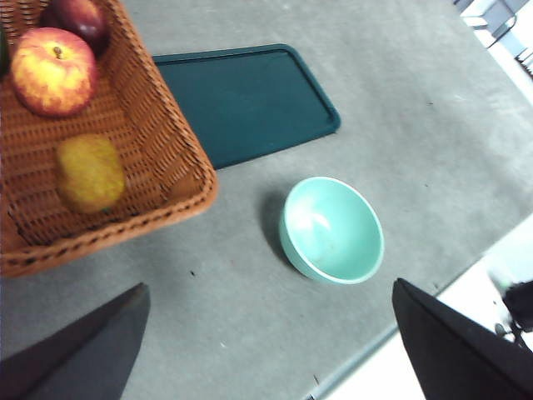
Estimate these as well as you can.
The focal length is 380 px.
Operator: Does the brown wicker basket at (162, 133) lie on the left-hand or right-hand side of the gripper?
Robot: Easy: left.
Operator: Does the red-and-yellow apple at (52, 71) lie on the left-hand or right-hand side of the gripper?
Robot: Easy: left.
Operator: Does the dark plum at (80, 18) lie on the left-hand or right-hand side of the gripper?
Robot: Easy: left.
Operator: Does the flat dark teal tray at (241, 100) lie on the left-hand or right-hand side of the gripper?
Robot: Easy: left.
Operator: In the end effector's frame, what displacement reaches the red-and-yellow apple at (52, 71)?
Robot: Shift 18.6 cm left, 6.1 cm up and 23.2 cm forward.
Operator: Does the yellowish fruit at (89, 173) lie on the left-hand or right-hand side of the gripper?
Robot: Easy: left.
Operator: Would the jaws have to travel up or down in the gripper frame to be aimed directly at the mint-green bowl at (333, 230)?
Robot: In gripper coordinates, the vertical direction toward the mint-green bowl at (333, 230) is down.
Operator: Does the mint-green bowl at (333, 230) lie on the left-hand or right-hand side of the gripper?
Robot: Easy: right.
